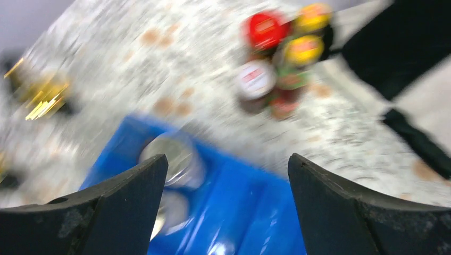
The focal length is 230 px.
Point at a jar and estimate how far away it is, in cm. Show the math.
Position in the image: (256, 78)
Opposite edges: (245, 110), (262, 60)
Span in the image = √((262 - 245)² + (110 - 60)²) = 53 px
True span ≈ 9.3 cm
Distance = focal length · true span / span in the image = 230 · 9.3 / 53 = 40.4 cm
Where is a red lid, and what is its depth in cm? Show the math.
Position in the image: (267, 32)
Opposite edges: (248, 36), (280, 24)
Span in the image = √((280 - 248)² + (36 - 24)²) = 34 px
True span ≈ 5.4 cm
Distance = focal length · true span / span in the image = 230 · 5.4 / 34 = 36.5 cm
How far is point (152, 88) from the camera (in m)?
0.49
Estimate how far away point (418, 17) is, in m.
0.30
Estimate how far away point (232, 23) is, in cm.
52.8
